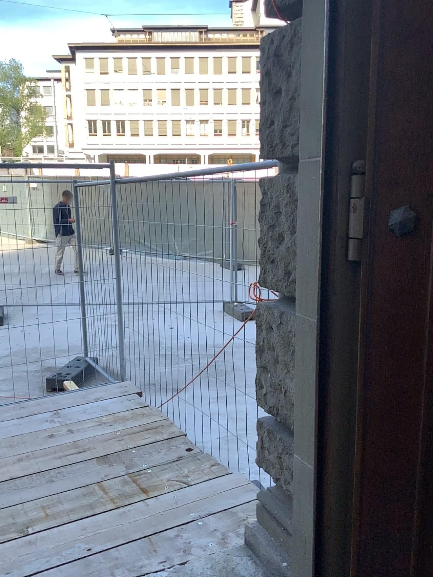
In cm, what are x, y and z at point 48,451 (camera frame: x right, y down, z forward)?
(-101, 99, 328)

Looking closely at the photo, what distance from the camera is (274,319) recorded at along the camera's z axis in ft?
6.82

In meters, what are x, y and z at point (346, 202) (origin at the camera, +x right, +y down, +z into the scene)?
(0.31, -0.20, 1.27)

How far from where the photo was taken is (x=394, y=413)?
1.24 meters

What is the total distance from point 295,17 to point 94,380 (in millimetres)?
3567

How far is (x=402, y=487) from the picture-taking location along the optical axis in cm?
125

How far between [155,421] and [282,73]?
2.51m

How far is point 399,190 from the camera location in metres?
1.16

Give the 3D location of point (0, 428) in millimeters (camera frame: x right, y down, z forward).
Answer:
(-1429, 930, 3594)

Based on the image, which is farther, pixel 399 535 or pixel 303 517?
pixel 303 517

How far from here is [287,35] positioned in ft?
5.92

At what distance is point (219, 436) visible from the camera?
414 cm

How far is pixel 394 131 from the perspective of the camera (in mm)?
1151

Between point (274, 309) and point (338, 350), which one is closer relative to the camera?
point (338, 350)

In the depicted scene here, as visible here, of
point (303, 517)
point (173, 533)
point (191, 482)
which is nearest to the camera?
point (303, 517)

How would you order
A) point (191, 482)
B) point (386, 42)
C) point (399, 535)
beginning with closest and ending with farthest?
point (386, 42)
point (399, 535)
point (191, 482)

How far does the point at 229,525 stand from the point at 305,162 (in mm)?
1776

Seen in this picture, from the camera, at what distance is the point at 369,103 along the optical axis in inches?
46.8

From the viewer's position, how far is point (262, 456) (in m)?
2.25

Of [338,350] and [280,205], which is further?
[280,205]

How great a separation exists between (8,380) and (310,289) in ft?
11.4

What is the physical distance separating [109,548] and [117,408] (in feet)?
5.22

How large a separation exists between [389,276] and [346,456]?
1.61ft
